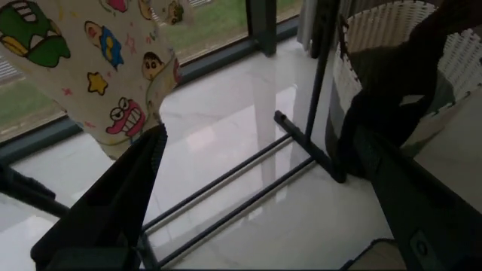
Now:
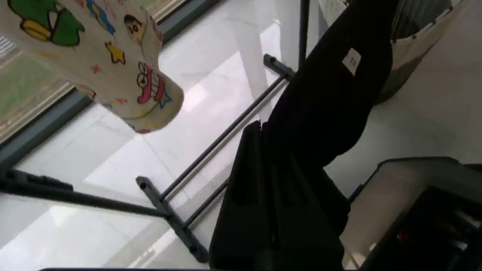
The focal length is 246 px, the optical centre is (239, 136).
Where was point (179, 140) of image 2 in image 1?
[176, 175]
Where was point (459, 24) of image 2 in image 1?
[465, 121]
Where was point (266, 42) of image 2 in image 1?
[281, 102]
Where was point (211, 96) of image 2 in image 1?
[217, 139]
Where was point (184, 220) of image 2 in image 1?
[158, 260]
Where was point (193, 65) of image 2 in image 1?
[208, 107]
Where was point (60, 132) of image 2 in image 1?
[65, 142]
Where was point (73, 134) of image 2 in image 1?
[76, 147]
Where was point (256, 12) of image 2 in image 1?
[276, 73]
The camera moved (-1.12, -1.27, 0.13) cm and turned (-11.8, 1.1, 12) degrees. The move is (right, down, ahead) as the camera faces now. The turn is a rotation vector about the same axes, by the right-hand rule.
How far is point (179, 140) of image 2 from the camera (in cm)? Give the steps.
Same point in image 1: (176, 175)
Lens distortion: small
Without the rotation = (176, 175) rotated by (11.8, -1.1, -12) degrees = (176, 137)
Disparity in x = 176 − 179 = -3 px, too small to triangulate
Depth by eye ≈ 101.1 cm
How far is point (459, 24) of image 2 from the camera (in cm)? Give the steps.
Same point in image 1: (465, 121)
Lens distortion: small
Without the rotation = (465, 121) rotated by (11.8, -1.1, -12) degrees = (455, 21)
Disparity in x = 455 − 459 = -4 px, too small to triangulate
Depth by eye ≈ 101.6 cm
